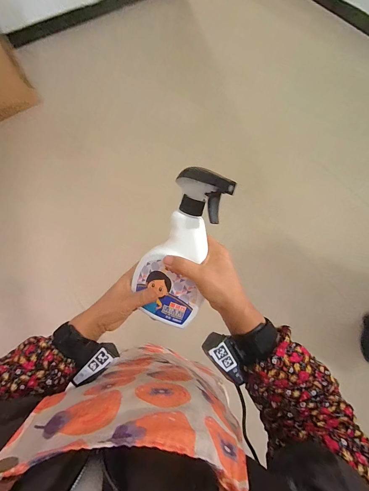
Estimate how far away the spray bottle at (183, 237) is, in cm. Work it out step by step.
Edges: (210, 170), (155, 319)
Real size ≈ 21.5 cm
Apparent size = √((210 − 155)² + (319 − 170)²) = 159 px
Focal length ≈ 260 px
Distance = focal length × real size ÷ apparent size = 260 × 21.5 ÷ 159 = 35.2 cm
